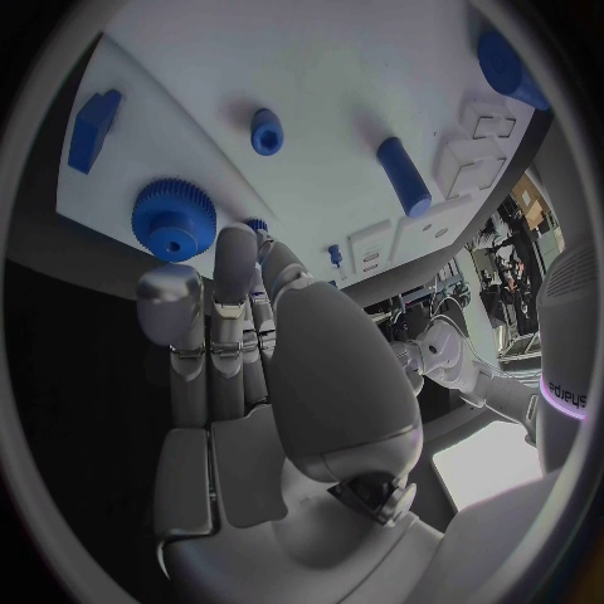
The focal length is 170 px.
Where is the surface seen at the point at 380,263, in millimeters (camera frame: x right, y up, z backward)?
(134, 49, -252)

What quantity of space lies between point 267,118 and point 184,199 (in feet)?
0.198

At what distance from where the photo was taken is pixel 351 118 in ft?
0.200

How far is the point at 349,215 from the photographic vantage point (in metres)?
0.145

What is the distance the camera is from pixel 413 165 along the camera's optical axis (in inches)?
2.66

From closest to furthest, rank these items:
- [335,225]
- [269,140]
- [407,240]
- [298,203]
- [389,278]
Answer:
[269,140]
[298,203]
[335,225]
[407,240]
[389,278]

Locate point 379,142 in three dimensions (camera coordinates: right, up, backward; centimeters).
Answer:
(4.6, 7.2, -7.3)

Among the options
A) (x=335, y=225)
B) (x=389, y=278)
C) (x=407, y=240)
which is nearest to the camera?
(x=335, y=225)

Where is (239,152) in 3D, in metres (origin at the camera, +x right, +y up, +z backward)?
(-0.027, 0.056, -0.066)

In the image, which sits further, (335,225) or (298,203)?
(335,225)

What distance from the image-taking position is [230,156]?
66 millimetres

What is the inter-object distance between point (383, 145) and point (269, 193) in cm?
7.1

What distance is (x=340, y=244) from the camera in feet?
0.627

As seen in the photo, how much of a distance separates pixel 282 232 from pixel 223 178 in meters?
0.069

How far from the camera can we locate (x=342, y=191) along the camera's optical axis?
0.108 meters

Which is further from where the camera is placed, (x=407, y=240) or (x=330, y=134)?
(x=407, y=240)

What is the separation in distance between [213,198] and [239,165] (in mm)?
37

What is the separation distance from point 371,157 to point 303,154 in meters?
0.042

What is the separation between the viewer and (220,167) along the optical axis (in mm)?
80

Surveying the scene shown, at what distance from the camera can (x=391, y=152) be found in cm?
7.0

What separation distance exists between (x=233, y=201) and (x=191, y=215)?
30 mm

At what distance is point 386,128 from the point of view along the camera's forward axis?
2.58 inches
